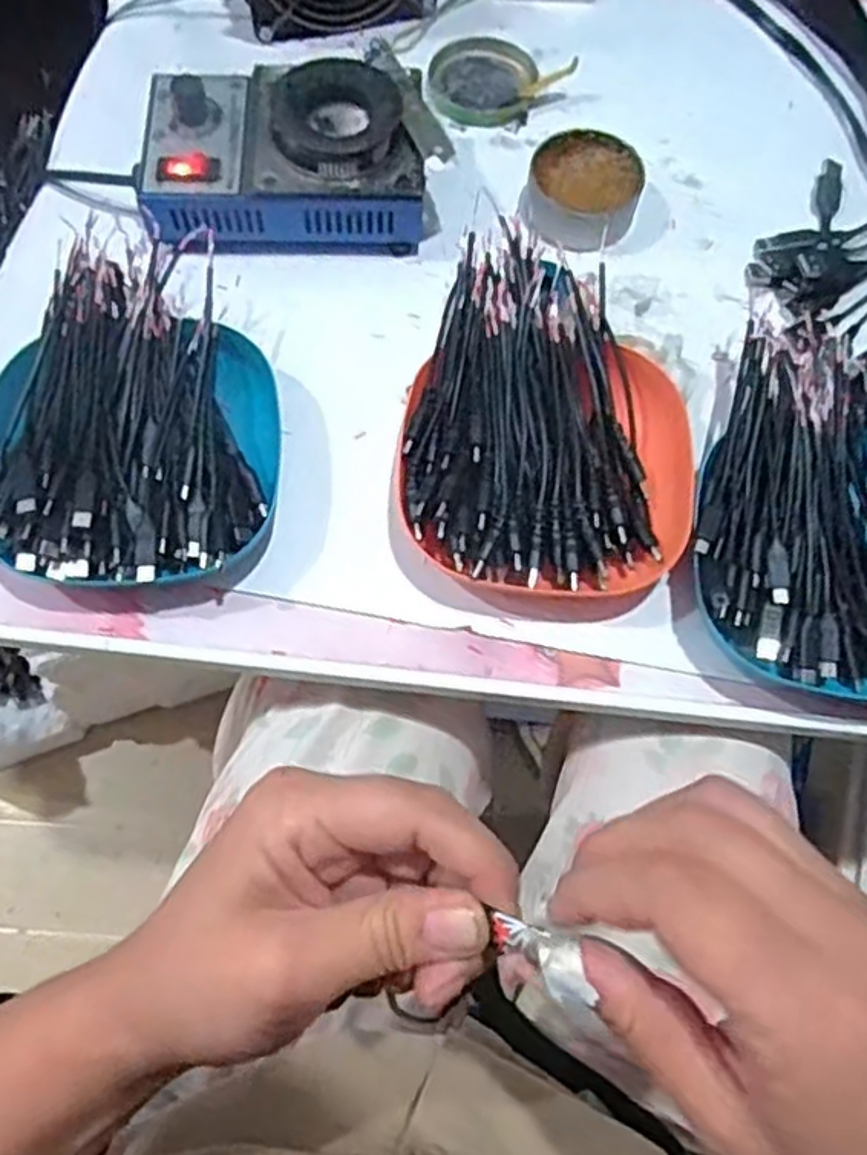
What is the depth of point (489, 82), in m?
0.557
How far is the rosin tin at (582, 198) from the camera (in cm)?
51.1
